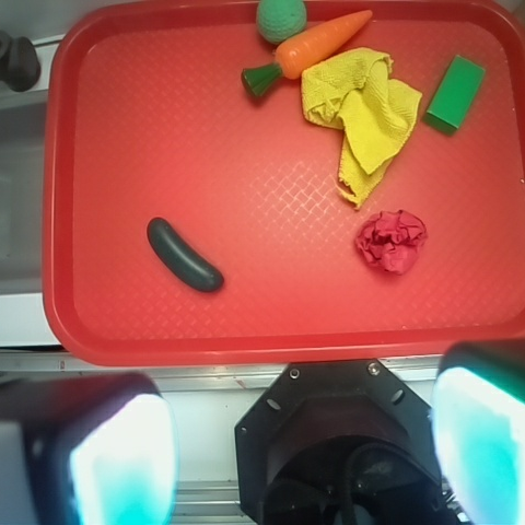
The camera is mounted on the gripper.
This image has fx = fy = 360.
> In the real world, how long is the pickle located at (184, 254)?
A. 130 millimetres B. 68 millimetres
B
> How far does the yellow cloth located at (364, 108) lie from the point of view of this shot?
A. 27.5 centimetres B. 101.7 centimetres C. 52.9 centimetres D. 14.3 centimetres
A
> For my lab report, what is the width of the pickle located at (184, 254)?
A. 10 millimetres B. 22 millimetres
B
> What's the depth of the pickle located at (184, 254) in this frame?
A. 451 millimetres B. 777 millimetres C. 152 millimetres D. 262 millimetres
D
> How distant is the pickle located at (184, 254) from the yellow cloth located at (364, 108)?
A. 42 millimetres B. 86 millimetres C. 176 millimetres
C
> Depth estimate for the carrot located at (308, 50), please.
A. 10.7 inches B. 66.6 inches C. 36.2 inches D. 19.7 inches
A
